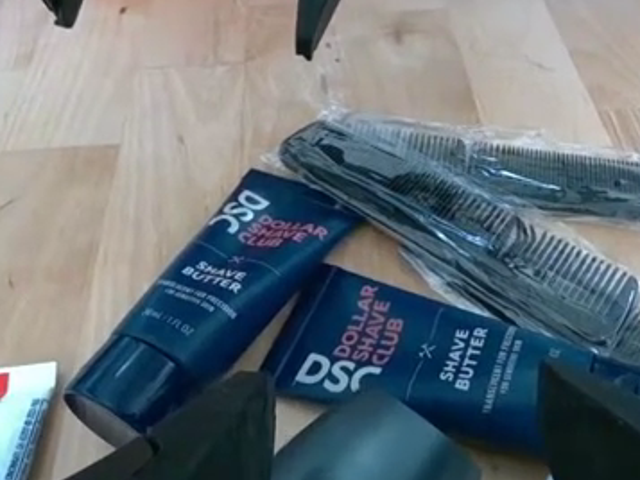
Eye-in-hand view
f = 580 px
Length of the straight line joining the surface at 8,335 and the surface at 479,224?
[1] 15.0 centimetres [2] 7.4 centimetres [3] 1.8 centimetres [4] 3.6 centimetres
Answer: [1]
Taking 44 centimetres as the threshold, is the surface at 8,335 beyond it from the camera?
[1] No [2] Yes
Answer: [1]
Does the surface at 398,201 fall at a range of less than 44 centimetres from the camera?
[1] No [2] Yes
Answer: [2]
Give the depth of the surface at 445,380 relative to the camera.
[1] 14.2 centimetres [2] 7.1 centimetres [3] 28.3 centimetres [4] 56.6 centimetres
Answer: [1]
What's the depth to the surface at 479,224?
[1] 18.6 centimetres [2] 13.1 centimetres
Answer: [1]
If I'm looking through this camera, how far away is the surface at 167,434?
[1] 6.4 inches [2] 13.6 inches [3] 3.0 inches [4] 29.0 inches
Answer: [3]
